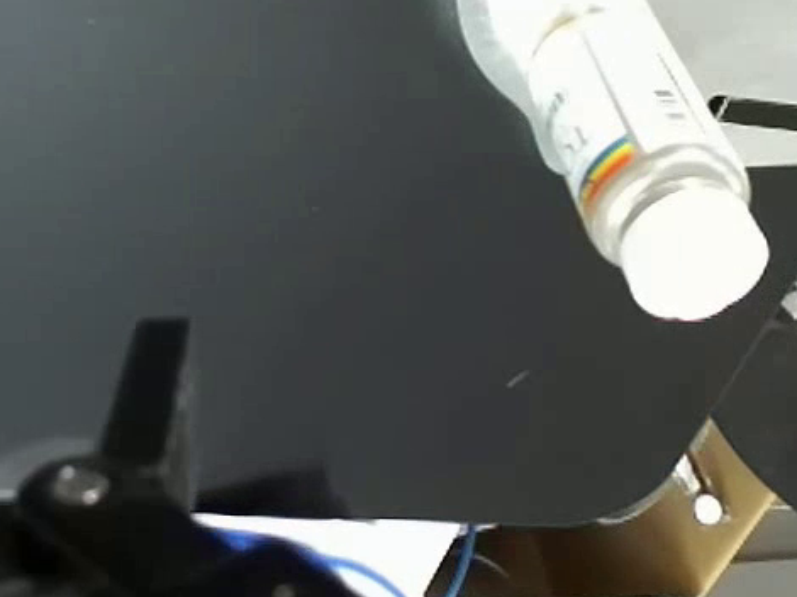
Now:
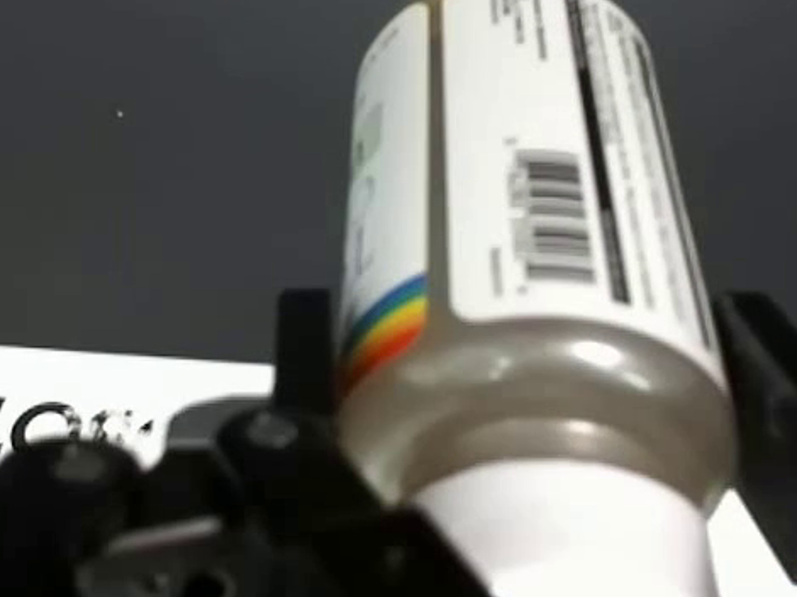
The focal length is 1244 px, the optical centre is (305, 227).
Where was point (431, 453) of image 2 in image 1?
moved
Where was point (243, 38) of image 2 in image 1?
out of view
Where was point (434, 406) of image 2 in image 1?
out of view
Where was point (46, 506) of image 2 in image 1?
on the gripper
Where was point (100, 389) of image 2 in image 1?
out of view
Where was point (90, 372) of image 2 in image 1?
out of view
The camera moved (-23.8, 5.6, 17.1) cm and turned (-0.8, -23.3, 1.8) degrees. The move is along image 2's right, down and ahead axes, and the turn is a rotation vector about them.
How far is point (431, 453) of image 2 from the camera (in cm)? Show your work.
In image 1: it moved, so can't triangulate
Depth ~ 13.8 cm
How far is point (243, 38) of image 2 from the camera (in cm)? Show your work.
In image 1: out of view, so can't triangulate
Depth ~ 40.3 cm
